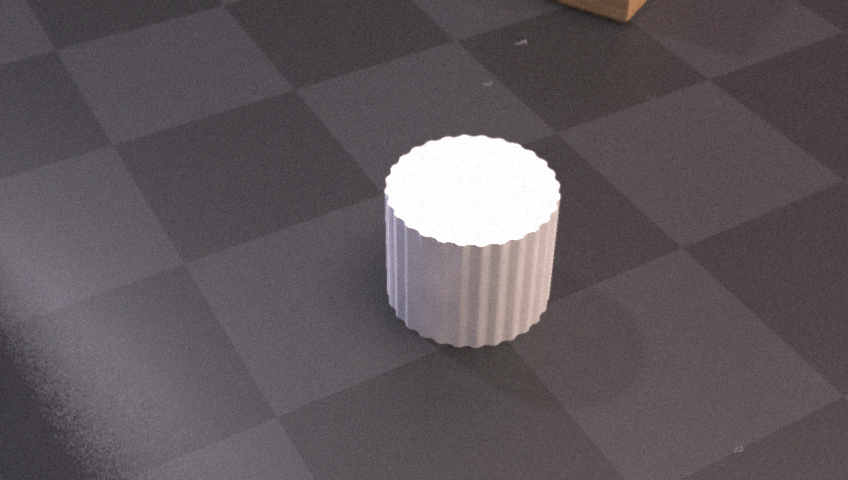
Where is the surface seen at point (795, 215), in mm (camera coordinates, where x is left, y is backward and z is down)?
(-83, -258, -5)

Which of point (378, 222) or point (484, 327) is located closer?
point (484, 327)

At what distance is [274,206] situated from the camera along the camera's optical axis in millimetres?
259

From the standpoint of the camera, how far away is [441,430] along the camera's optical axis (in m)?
0.21

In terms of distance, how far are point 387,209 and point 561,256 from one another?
0.04m

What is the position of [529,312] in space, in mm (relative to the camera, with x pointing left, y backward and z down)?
(-21, -227, 14)

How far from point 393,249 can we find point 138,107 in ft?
0.32

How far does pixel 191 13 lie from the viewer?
0.32 metres

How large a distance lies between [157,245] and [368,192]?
49mm

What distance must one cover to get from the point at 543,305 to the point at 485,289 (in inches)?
0.82

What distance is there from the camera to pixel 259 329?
230 mm

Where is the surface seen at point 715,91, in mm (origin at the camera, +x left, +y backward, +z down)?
(-75, -294, -38)

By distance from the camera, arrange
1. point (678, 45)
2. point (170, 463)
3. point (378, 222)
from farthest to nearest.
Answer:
point (678, 45), point (378, 222), point (170, 463)

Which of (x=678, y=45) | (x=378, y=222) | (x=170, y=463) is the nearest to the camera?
(x=170, y=463)

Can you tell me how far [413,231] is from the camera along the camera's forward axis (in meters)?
0.21

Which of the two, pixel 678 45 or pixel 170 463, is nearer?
pixel 170 463

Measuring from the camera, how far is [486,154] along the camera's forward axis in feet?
0.75

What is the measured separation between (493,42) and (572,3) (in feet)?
0.09

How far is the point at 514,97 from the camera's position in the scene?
0.29m

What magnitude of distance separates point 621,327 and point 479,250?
40mm

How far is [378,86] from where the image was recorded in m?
0.29

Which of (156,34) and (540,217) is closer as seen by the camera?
(540,217)

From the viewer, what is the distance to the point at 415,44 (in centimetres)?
31.0
